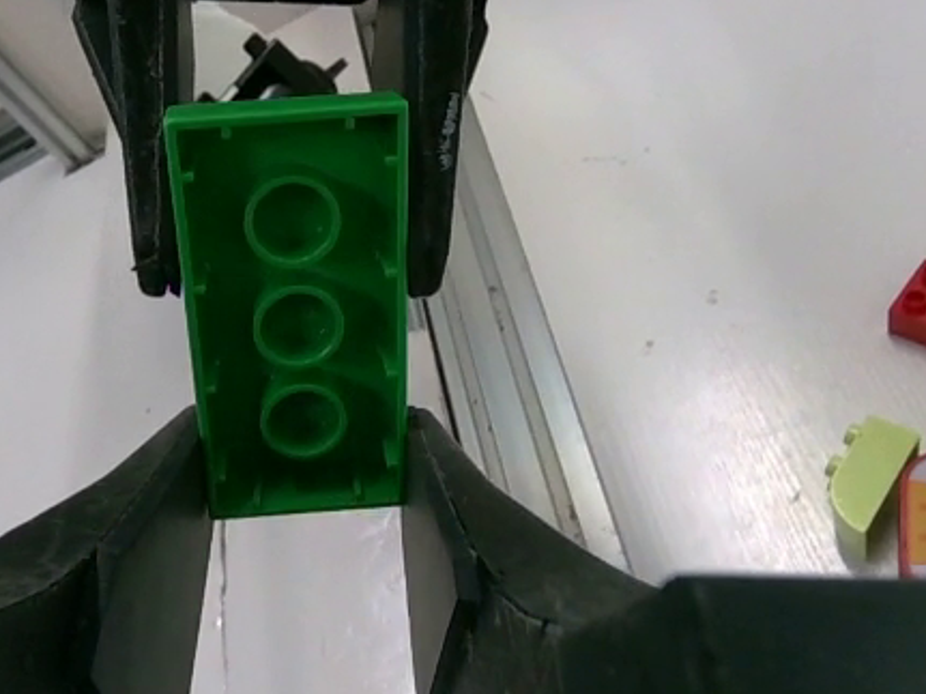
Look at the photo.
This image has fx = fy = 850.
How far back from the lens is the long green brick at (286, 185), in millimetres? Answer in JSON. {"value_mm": 114}
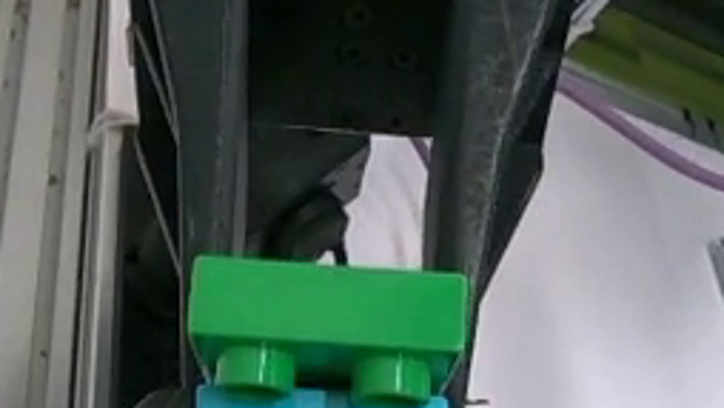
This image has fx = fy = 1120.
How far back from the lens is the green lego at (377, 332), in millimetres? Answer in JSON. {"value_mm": 128}
